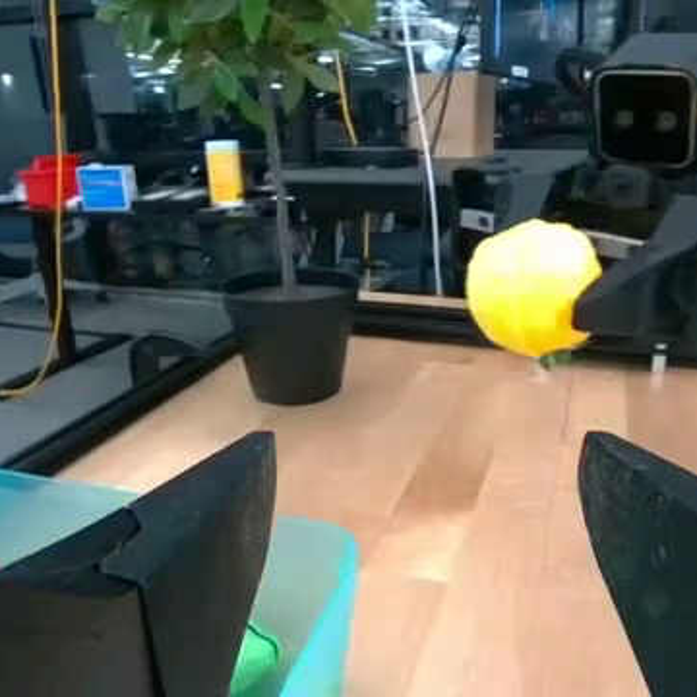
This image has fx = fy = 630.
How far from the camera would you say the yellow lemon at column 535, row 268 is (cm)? 22.1 centimeters
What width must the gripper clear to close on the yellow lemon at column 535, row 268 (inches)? 1.6 inches
